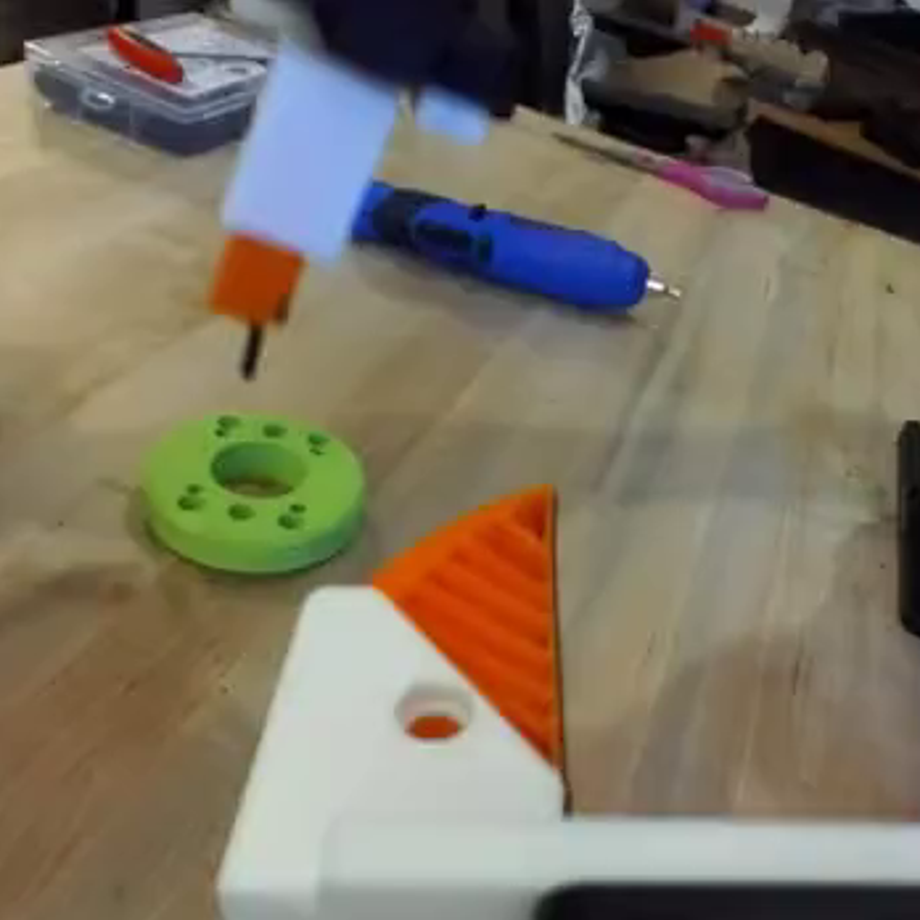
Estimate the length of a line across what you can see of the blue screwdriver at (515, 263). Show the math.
Actual span ~ 4.3 cm
Opposite edges: (509, 287), (527, 221)
Apparent span = sqrt((527 - 509)**2 + (287 - 221)**2) = 68 px
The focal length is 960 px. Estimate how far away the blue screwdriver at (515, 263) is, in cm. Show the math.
Distance = focal length * actual span / apparent span = 960 * 4.3 / 68 = 60.7 cm
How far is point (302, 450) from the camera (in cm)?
41.3
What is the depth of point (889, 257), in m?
0.871
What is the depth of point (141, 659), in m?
0.332
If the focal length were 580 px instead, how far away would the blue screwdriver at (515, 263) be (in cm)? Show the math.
Distance = focal length * actual span / apparent span = 580 * 4.3 / 68 = 36.7 cm
